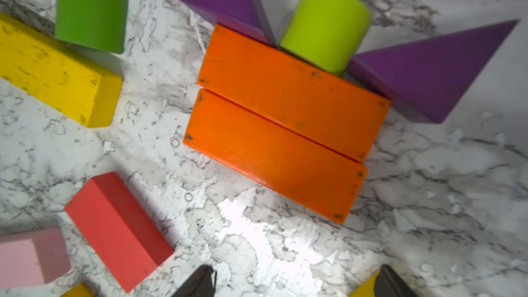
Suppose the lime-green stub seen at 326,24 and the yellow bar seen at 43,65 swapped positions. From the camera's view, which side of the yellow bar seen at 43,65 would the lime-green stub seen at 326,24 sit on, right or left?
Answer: left
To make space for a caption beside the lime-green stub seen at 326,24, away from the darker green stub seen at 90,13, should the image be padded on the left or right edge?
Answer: right
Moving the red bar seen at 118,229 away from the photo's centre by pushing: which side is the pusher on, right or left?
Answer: right
